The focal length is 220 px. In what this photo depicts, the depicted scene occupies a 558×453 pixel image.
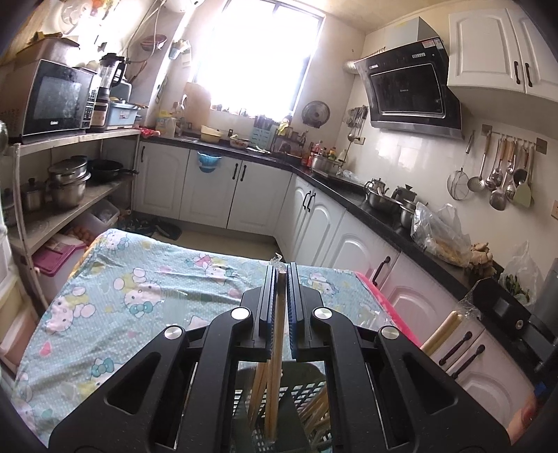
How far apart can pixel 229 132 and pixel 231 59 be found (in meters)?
0.857

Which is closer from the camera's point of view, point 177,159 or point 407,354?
point 407,354

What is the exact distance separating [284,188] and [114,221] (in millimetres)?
1291

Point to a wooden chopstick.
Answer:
(276,352)

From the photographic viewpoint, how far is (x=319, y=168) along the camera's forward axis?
5.283ft

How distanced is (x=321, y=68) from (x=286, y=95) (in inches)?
20.43

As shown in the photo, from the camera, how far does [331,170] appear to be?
63.36 inches

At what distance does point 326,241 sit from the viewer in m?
1.081

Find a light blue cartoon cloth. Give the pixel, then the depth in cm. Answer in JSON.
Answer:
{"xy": [140, 286], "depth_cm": 34.8}

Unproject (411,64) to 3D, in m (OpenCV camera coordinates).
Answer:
(0.793, -0.946, 0.836)

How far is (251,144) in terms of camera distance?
197.6 centimetres

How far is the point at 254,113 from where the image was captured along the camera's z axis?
6.559ft

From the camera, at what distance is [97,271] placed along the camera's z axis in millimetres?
323

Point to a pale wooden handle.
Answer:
[442,337]

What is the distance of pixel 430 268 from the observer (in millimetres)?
482

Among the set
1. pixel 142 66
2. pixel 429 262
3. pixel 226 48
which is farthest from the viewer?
pixel 226 48

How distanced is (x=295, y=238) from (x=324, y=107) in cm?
147.3

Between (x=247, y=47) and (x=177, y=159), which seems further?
(x=247, y=47)

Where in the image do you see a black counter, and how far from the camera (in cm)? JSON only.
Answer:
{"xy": [349, 202], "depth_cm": 91.4}

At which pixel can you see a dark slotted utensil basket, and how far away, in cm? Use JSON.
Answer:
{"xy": [307, 394], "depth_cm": 18.0}

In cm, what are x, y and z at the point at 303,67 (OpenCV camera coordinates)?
(27.7, -170.7, 190.8)

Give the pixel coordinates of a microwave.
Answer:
[52,101]

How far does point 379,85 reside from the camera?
1238 mm
